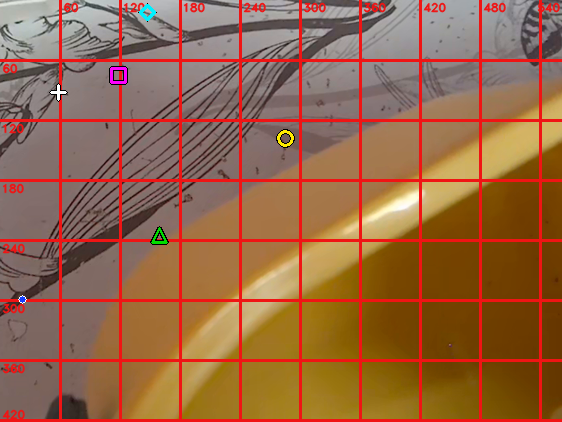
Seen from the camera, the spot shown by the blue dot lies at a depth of 20.5 centimeters.
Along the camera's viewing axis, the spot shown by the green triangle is 23.5 centimeters out.
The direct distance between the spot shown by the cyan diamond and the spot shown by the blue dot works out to 15.0 centimeters.
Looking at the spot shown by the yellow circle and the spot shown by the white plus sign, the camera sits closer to the spot shown by the white plus sign.
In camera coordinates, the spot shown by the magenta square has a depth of 25.0 centimeters.
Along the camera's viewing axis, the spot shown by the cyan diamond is 26.7 centimeters out.
